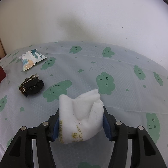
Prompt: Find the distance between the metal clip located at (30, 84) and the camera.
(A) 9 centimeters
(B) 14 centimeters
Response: (B) 14 centimeters

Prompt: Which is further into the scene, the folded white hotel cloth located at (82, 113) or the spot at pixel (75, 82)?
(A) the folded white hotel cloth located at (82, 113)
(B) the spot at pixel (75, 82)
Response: (B) the spot at pixel (75, 82)

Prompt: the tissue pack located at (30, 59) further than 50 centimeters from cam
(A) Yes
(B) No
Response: (B) No

